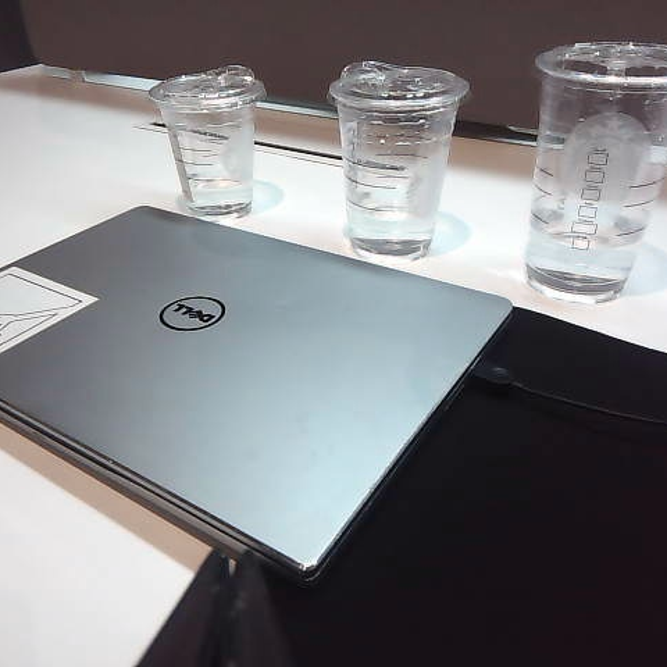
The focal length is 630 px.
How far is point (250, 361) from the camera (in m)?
0.338
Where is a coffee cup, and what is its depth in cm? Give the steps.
Location: (210, 139)
Endpoints: (200, 72), (242, 214)
Size in pixels = sqrt((242 - 200)**2 + (214 - 72)**2) = 148 px
True size ~ 12.3 cm
Distance = focal length * true size / size in pixels = 630 * 12.3 / 148 = 52.4 cm
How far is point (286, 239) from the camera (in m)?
0.519
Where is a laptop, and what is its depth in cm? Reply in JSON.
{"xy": [218, 361], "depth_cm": 33.9}
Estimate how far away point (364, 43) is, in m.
0.733
